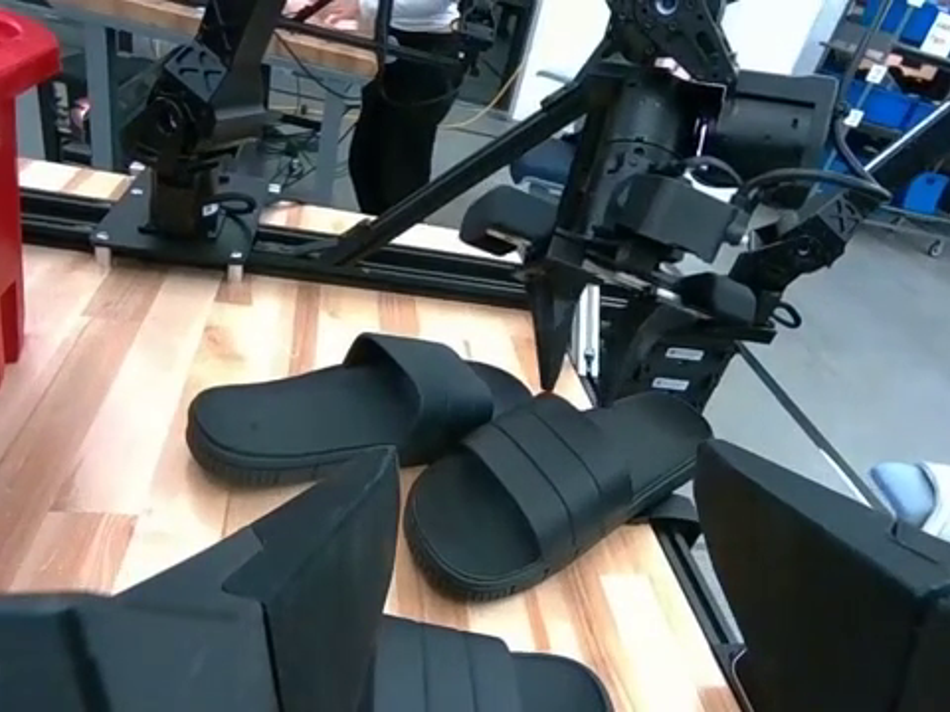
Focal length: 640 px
1. lateral offset of the black slide at (404, 396) from the gripper fingers, in m?
left by 0.072 m
2. Compute the distance from the fingertips to the strap at (551, 455). Answer in m.
0.294 m
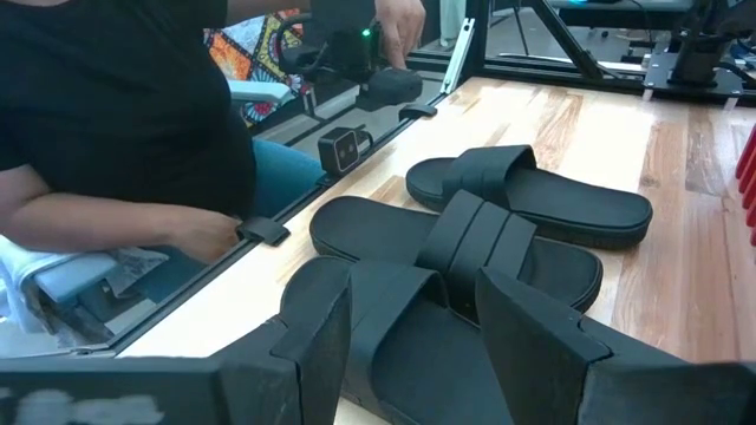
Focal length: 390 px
3. lateral offset of the black slide at (584, 214) from the gripper fingers, in m?
right by 0.179 m
4. Compute the distance from the fingertips to the strap at (478, 170). Answer in m.
0.291 m
